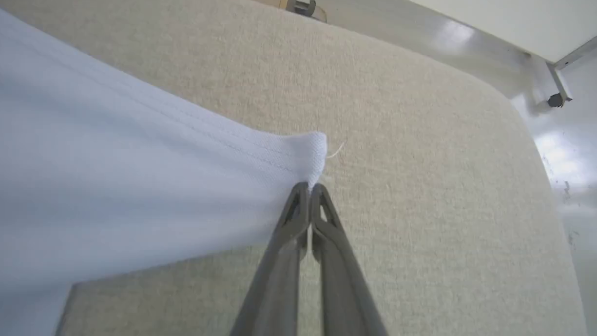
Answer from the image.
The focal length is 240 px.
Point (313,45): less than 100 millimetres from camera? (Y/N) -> N
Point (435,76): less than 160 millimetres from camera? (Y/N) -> N
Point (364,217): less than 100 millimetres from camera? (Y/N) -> N
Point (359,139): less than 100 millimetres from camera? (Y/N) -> N
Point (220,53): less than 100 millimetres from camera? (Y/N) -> N
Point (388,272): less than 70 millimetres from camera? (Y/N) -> N
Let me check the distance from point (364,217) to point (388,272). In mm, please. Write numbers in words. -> forty-one millimetres
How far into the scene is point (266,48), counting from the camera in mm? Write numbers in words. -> two hundred twenty-five millimetres
